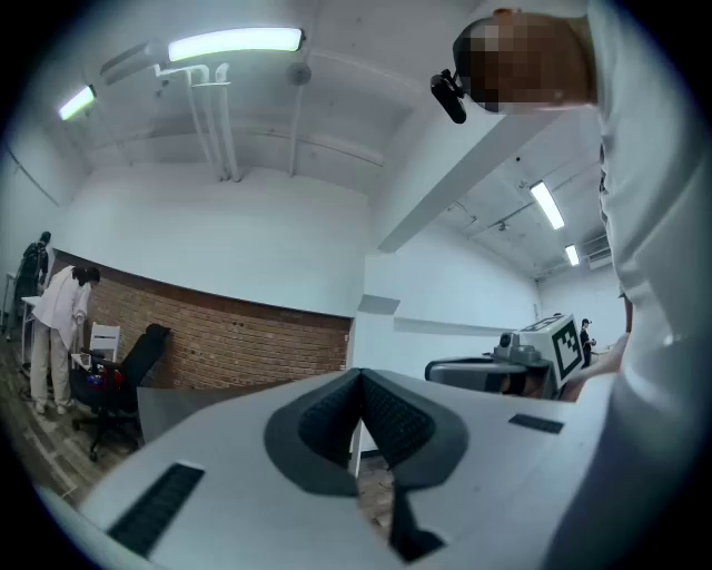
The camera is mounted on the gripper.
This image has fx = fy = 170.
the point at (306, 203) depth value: 182.9 centimetres
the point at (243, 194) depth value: 159.0 centimetres
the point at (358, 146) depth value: 165.4 centimetres
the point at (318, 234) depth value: 177.3 centimetres
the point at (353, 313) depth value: 167.0 centimetres
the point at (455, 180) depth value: 84.5 centimetres
